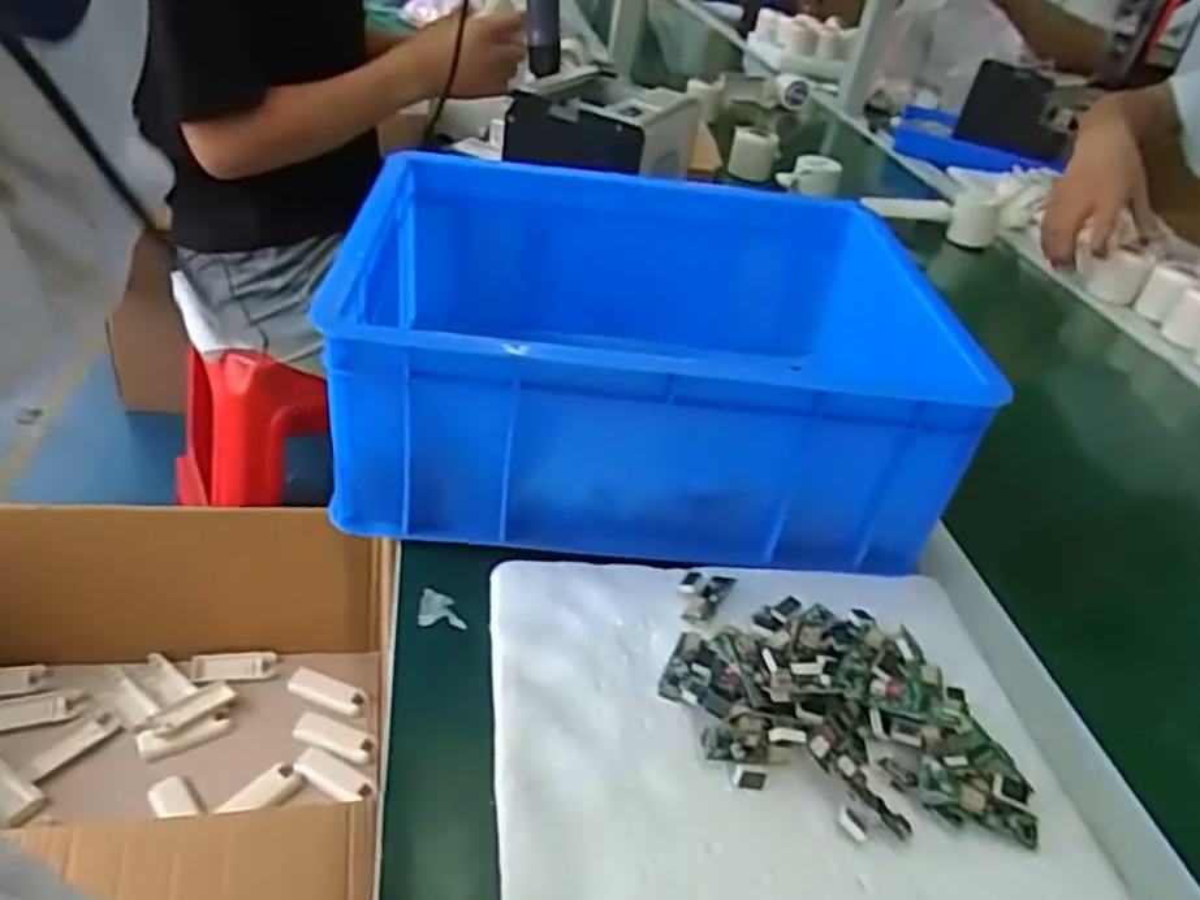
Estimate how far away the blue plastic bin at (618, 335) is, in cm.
53.6
